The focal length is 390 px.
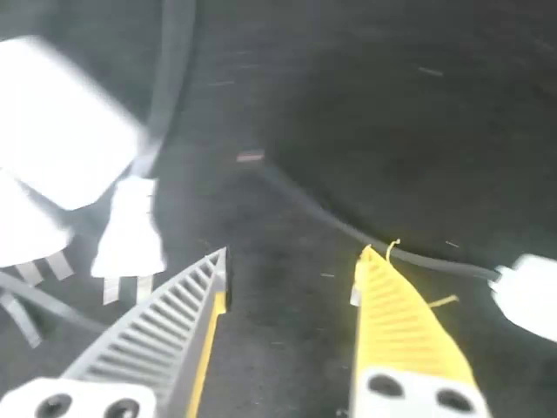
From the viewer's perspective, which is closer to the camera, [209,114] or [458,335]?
[209,114]

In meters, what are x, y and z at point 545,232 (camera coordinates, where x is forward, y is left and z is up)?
(0.168, -0.117, -0.012)

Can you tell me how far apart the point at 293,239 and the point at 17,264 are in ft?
0.383

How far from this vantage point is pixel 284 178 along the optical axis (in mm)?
152

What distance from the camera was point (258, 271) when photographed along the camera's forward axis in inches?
6.80

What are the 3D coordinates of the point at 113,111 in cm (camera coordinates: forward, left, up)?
(13.7, 5.3, 3.2)

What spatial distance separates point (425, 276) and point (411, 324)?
0.093m

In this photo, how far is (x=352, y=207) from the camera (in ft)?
0.523

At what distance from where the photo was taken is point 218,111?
0.453 ft

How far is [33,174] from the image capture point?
148 mm

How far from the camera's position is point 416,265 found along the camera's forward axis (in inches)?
6.82

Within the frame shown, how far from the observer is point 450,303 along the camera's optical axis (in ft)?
0.604

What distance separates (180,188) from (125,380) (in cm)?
8.5

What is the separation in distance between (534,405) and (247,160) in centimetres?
21.6

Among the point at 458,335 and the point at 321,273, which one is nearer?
the point at 321,273

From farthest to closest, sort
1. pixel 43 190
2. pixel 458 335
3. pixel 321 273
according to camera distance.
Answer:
1. pixel 458 335
2. pixel 321 273
3. pixel 43 190

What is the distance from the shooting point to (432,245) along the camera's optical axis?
6.67 inches
